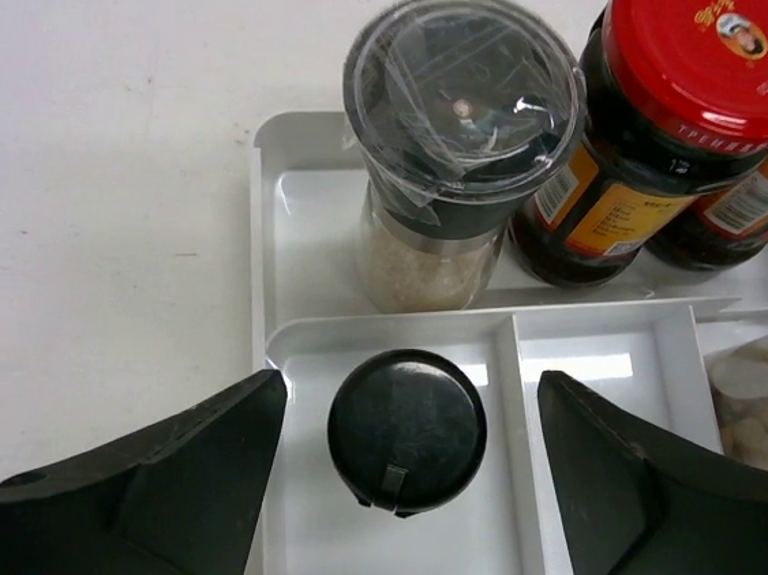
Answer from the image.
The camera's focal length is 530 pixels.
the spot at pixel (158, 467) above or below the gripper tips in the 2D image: below
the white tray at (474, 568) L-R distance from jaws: 2.5 centimetres right
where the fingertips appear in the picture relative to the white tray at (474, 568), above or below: above
